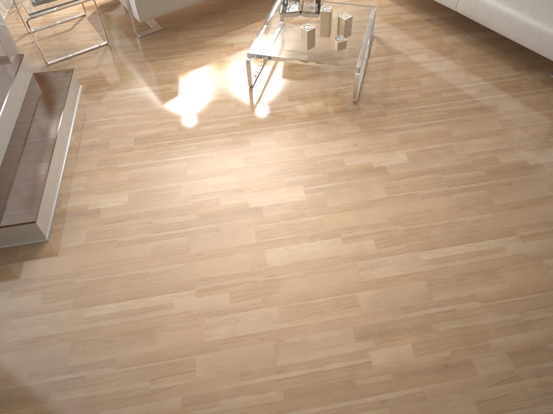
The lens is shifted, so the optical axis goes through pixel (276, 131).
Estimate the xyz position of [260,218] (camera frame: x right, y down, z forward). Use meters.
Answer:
(-0.08, 0.43, 2.33)

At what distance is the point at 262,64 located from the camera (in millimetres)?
3223

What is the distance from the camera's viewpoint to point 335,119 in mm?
2820

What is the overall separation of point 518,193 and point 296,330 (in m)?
1.32

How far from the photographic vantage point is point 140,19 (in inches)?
130

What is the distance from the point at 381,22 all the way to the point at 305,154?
1.49 meters

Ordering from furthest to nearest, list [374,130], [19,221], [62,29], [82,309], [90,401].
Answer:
[62,29], [374,130], [19,221], [82,309], [90,401]

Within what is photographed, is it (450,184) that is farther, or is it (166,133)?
(166,133)

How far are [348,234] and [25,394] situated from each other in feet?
4.78

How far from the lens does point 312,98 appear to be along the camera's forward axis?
9.72 ft

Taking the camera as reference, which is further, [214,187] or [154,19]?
[154,19]

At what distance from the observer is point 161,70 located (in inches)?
128

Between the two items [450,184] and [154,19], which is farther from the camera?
[154,19]

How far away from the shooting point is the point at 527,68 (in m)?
3.10

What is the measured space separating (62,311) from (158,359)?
1.62 feet

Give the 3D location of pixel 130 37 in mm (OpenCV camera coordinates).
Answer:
(-1099, -708, 3556)

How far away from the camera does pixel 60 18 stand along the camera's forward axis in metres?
3.80

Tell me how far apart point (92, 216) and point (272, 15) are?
174 centimetres

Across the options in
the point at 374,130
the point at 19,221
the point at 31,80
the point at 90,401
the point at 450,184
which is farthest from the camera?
the point at 31,80

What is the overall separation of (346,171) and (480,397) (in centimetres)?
116

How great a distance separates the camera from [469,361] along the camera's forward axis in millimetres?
1810

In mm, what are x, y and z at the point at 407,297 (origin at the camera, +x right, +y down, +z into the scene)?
(558, 704, 2005)

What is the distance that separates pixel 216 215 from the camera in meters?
2.35
